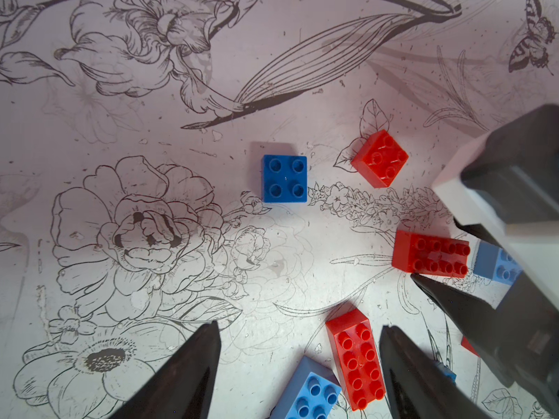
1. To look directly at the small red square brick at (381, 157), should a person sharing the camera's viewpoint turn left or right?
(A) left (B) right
B
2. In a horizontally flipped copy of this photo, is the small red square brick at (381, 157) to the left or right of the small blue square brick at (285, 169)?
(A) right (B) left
B
